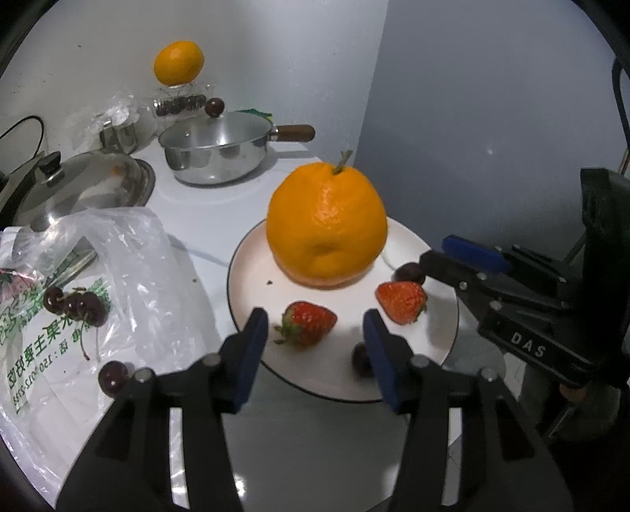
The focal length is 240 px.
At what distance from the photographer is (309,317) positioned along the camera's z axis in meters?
0.15

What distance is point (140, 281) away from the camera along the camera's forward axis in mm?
129

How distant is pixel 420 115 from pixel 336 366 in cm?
41.5

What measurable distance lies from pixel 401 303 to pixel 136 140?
571 millimetres

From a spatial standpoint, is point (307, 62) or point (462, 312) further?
point (307, 62)

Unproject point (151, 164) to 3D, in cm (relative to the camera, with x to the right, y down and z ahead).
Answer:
(-28.6, -15.8, 33.3)

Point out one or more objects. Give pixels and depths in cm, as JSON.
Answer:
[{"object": "plate", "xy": [252, 276], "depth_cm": 19.2}, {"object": "white counter", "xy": [284, 425], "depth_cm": 12.9}, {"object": "strawberry", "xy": [309, 321], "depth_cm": 14.6}]

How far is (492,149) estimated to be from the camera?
259 millimetres

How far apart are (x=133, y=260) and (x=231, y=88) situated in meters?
0.53

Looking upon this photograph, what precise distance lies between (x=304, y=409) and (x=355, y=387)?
0.125 ft

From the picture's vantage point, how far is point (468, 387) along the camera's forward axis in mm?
60

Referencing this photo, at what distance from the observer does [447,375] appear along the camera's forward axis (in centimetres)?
6.7

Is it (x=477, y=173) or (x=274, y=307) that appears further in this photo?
(x=477, y=173)

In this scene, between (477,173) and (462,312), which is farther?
(477,173)

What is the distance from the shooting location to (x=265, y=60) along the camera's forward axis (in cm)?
44.3

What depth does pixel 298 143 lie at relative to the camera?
0.44m

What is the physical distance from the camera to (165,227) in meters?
0.24

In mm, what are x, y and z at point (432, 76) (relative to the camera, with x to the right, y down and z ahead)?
(201, -301, 286)
